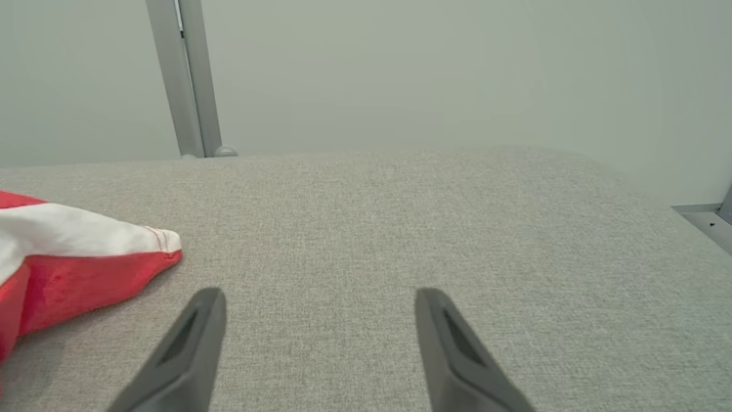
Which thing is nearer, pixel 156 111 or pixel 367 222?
pixel 367 222

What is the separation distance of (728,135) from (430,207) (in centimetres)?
76.9

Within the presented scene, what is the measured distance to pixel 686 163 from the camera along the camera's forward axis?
34.97 inches

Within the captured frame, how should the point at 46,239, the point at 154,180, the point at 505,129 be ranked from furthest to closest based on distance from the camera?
the point at 505,129
the point at 154,180
the point at 46,239

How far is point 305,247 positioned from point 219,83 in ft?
1.59

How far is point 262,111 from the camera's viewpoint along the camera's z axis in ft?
2.38

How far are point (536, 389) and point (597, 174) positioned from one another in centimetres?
24.7

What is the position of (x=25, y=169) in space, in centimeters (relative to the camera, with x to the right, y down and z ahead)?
(-30.2, -3.4, 39.9)

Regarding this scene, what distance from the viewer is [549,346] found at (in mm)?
232

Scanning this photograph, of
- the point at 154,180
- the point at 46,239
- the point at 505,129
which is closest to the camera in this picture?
the point at 46,239

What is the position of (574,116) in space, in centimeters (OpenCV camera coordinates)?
(31.8, -13.4, 81.2)

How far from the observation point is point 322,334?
0.752 ft

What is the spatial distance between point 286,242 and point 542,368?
0.516ft

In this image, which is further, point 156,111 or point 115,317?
point 156,111

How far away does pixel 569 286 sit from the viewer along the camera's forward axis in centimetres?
27.3

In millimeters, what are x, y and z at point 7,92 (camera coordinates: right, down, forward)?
(-499, -162, 632)

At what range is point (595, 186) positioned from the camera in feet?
1.27

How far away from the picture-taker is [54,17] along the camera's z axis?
1.983 ft

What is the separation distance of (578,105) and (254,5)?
50.3cm

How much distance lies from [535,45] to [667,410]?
63.4 centimetres

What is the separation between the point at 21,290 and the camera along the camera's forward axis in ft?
0.61

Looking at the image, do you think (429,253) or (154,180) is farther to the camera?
(154,180)

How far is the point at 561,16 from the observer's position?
732 millimetres
